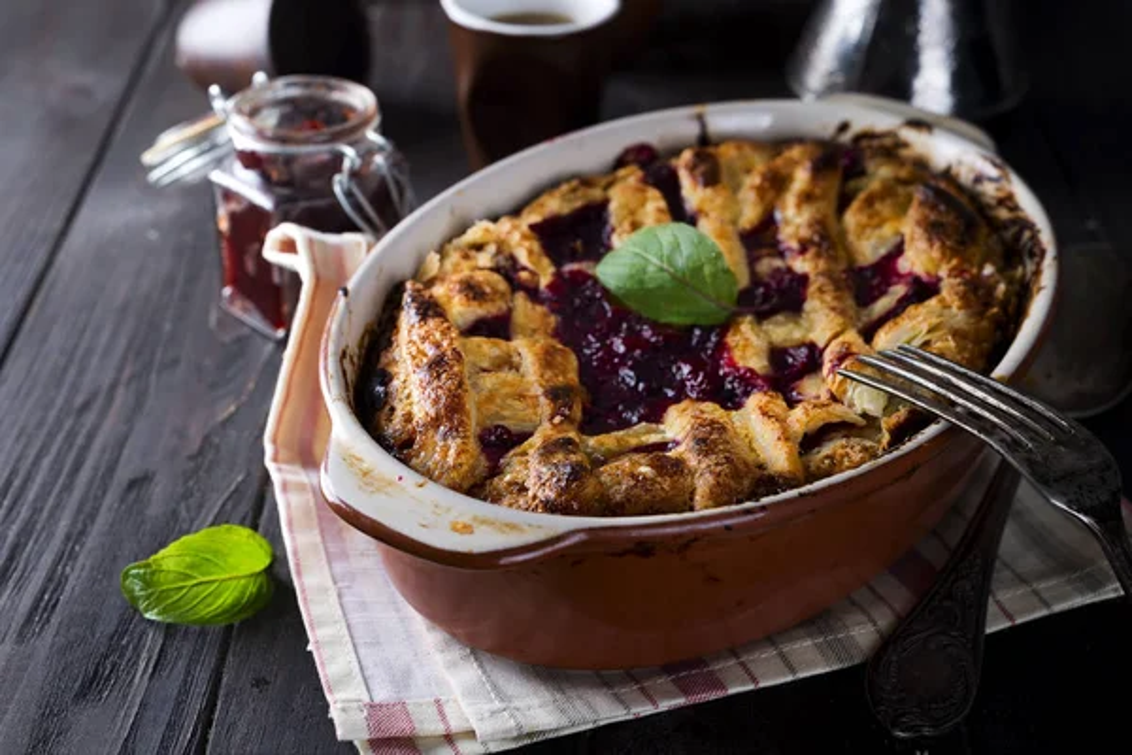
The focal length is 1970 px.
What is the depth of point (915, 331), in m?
0.621
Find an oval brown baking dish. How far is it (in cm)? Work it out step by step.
Location: (649, 553)
Edge pixels: (383, 559), (1051, 282)
Size in pixels = √((1051 − 383)² + (559 − 282)²) = 723 px
Real size ≈ 20.6 cm
Distance from the camera = focal length × real size ÷ size in pixels = 1970 × 20.6 ÷ 723 = 56.1 cm
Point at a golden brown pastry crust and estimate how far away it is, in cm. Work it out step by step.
Location: (691, 429)
Edge pixels: (363, 418), (1002, 248)
Size in pixels = √((1002 − 363)² + (418 − 248)²) = 661 px
Real size ≈ 20.9 cm
Distance from the camera = focal length × real size ÷ size in pixels = 1970 × 20.9 ÷ 661 = 62.3 cm
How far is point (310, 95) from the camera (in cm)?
74.0
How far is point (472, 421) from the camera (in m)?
0.585
